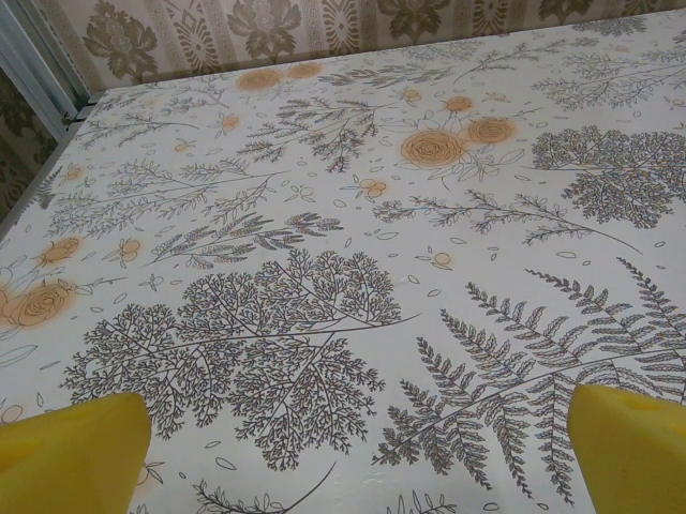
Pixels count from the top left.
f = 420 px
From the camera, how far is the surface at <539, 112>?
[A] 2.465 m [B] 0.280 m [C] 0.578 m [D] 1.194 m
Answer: B
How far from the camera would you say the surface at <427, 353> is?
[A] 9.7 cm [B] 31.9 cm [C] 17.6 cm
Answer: C
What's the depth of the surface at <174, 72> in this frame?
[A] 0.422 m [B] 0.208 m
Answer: A
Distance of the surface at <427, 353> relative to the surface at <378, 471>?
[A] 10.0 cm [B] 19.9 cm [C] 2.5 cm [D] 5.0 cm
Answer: D
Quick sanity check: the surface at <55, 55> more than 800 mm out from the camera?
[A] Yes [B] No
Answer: B
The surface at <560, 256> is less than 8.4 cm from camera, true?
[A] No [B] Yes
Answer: A
